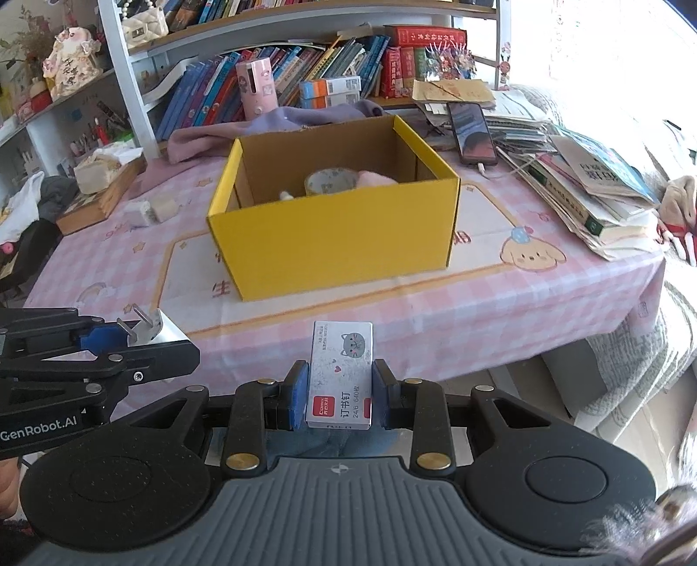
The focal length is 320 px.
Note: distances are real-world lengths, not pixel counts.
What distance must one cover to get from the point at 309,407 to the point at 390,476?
3.14 inches

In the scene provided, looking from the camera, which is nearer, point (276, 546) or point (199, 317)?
point (276, 546)

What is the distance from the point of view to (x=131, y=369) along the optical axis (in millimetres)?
117

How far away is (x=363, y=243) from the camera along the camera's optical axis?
1.071 ft

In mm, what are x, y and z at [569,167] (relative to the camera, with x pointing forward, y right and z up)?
(421, 396, 208)

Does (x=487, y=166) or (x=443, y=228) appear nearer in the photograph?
(x=443, y=228)

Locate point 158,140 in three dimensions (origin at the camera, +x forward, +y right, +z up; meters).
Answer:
(0.747, -0.500, 0.420)

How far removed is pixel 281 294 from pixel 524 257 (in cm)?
31.2

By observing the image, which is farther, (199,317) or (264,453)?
(199,317)

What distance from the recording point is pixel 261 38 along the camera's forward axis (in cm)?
71.6

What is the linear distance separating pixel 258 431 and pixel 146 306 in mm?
389

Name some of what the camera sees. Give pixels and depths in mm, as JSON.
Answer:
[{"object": "counter", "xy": [478, 304], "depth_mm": 336}, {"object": "small white cardboard staple box", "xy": [339, 375], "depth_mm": 138}, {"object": "open yellow cardboard box", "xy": [335, 235], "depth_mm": 314}]

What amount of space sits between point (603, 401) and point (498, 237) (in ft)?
1.87

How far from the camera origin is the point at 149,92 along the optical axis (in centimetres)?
61.0

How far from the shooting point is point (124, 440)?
0.05m

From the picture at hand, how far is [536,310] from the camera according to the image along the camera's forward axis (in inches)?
14.22

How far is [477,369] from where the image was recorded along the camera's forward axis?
1.450 ft

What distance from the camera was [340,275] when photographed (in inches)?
13.96
